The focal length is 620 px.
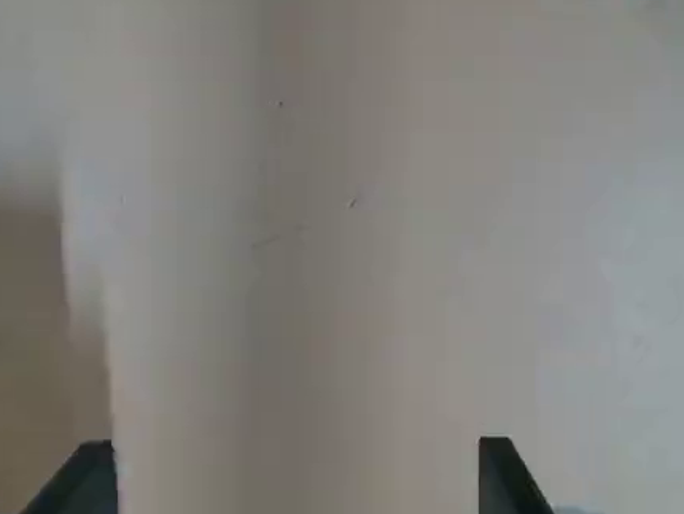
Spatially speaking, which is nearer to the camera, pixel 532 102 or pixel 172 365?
pixel 532 102

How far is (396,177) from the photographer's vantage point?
0.506 meters

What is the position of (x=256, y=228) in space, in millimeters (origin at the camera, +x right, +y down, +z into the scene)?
(-72, -25, 524)

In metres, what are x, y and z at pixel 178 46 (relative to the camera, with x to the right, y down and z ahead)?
(-0.132, -0.170, 0.488)

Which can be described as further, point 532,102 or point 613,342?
point 613,342

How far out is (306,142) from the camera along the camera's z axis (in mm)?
502

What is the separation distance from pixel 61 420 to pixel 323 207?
32.6cm

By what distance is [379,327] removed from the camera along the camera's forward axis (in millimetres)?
542

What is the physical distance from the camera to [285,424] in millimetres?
573

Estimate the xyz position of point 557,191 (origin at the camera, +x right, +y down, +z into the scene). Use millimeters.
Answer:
(176, -54, 501)

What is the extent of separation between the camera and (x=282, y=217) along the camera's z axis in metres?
0.521

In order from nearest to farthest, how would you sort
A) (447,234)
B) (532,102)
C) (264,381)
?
(532,102)
(447,234)
(264,381)

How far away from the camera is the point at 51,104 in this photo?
0.506m

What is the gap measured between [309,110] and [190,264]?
16.9 centimetres

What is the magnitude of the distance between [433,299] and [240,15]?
0.283 metres

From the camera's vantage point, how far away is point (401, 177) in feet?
1.659

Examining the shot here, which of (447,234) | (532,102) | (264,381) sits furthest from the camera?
(264,381)

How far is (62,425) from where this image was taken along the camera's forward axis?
1.928 ft

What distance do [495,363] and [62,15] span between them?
466 millimetres

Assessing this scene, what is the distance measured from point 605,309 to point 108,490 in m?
0.474

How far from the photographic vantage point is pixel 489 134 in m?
0.492

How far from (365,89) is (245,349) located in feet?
0.818

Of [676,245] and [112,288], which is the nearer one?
[676,245]
